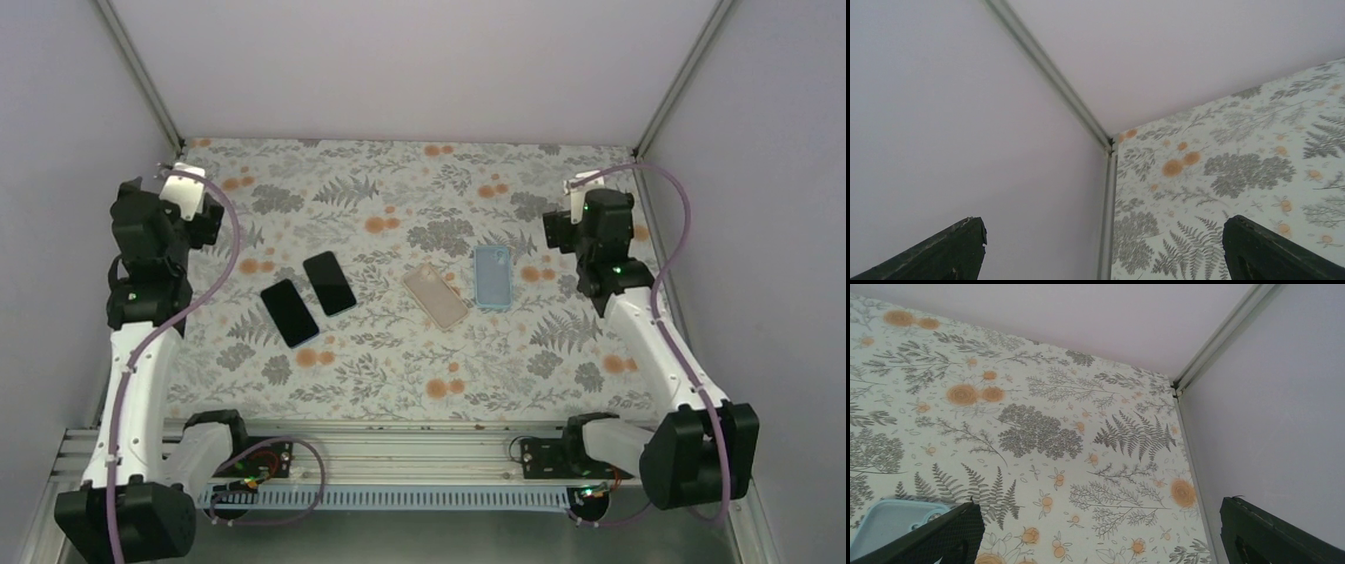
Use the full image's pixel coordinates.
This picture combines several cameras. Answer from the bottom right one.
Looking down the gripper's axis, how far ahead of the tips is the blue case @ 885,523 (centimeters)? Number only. 10.8
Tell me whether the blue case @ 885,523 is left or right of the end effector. left
